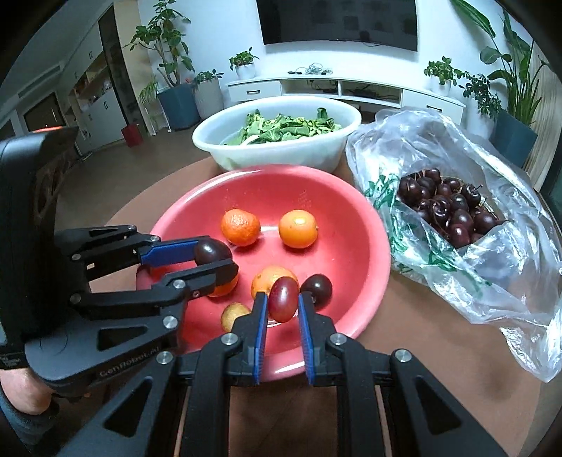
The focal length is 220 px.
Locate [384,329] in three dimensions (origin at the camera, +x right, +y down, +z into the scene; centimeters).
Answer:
(8.3, 6.9, 15.2)

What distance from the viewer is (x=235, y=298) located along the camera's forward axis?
0.606ft

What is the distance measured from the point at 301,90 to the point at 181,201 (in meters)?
1.985

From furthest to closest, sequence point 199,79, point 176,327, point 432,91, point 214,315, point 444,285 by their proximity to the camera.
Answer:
point 199,79, point 432,91, point 214,315, point 444,285, point 176,327

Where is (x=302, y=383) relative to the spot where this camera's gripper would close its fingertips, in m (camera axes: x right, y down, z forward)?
(0.014, 0.066, 0.006)

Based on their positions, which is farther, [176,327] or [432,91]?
[432,91]

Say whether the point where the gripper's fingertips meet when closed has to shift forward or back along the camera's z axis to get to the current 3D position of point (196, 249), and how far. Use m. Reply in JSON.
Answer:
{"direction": "forward", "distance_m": 0.021}

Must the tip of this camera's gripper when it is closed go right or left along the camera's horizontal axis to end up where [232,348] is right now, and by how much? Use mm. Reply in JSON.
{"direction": "left", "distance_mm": 20}

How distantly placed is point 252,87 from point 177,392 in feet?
6.742

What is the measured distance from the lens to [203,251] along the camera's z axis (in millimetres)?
147

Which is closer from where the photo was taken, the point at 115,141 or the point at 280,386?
the point at 280,386

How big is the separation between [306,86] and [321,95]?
0.293 metres

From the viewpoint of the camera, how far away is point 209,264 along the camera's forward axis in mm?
133

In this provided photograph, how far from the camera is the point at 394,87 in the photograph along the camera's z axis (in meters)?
1.126

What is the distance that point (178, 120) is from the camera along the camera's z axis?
1905mm

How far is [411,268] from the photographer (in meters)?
0.145

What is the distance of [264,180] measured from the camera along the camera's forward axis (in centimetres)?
21.6

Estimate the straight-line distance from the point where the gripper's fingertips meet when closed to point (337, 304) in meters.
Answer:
0.043

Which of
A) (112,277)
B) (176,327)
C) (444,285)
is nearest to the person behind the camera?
(176,327)

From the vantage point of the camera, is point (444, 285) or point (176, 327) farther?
point (444, 285)

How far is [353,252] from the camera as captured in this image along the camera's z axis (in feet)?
0.529

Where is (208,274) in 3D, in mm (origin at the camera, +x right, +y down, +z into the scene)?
(-47, 19, 131)

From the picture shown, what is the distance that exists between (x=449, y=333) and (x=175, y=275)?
0.723ft

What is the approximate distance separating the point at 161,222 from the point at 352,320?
179 mm

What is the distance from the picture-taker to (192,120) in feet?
6.420

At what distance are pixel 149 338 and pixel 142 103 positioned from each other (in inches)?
120.68

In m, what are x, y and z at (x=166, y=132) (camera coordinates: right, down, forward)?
(-1.473, -1.434, 2.182)
